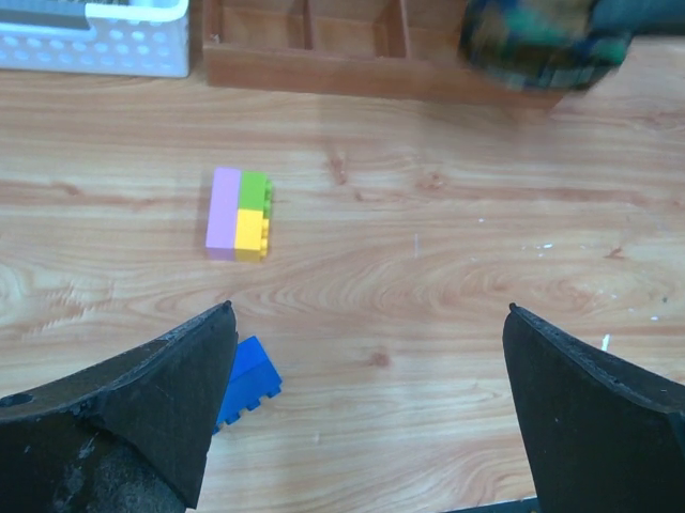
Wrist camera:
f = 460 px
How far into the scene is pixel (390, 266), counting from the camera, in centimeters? 39.2
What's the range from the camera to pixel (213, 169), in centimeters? 39.2
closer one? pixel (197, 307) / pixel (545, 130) pixel (197, 307)
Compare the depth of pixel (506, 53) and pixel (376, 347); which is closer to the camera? pixel (506, 53)
